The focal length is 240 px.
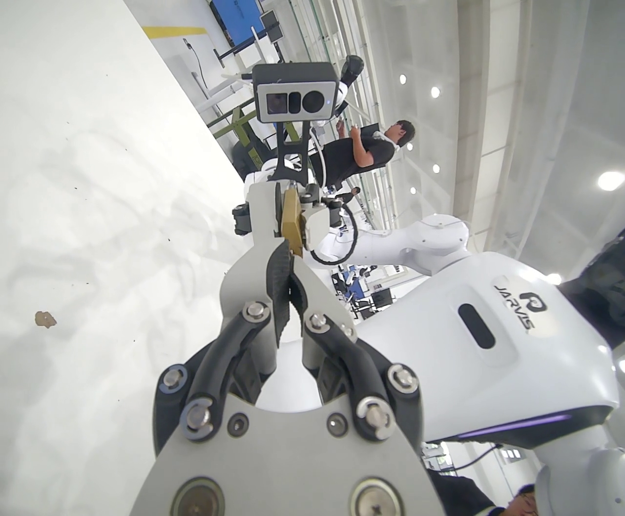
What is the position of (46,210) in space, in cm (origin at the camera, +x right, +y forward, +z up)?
(-20.7, 17.9, 4.1)

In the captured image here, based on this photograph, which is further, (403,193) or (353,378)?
(403,193)

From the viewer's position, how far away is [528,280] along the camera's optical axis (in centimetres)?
32.5

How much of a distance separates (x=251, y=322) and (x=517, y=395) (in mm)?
375

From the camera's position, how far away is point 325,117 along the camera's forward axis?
0.642 feet

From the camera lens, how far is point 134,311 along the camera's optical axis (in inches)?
8.94

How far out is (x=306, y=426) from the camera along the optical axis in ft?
0.19

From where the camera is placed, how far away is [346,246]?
59.1 centimetres

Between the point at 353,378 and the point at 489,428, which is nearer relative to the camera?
the point at 353,378

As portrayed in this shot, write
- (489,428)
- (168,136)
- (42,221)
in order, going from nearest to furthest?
(42,221) < (489,428) < (168,136)

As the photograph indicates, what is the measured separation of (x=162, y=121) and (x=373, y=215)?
227.06 inches

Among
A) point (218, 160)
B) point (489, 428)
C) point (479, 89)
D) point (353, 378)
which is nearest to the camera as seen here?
point (353, 378)

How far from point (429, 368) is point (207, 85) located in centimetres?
343.8

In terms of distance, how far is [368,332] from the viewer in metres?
0.43

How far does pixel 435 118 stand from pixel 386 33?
1.79 m

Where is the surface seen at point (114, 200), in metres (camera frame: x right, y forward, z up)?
(-0.200, 0.250, 0.066)

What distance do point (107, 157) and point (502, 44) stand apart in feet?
13.68

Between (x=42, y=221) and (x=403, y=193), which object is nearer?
(x=42, y=221)

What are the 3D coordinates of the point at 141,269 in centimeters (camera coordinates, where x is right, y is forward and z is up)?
(-17.0, 25.2, -1.0)

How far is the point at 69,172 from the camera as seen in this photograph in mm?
209

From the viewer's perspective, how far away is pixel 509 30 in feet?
7.51

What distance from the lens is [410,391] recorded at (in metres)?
0.07

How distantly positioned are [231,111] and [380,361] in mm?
2017
